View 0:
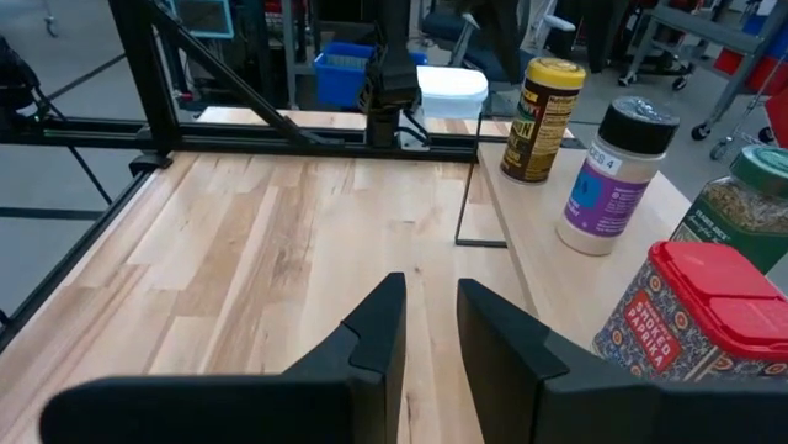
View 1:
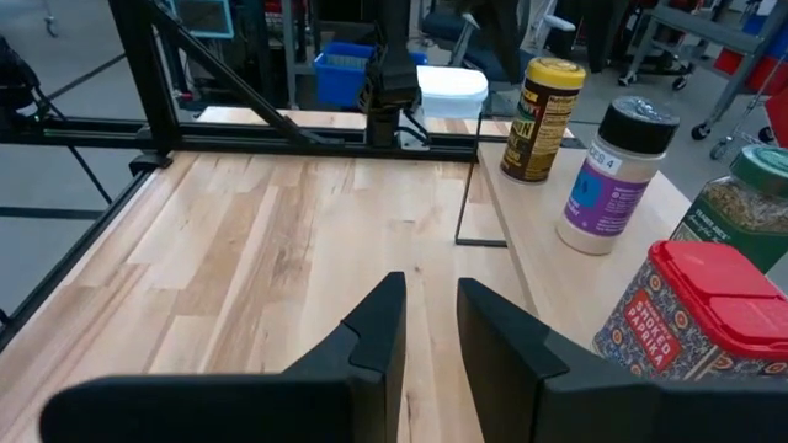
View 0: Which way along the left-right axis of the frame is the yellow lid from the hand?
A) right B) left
A
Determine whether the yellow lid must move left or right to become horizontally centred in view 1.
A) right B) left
B
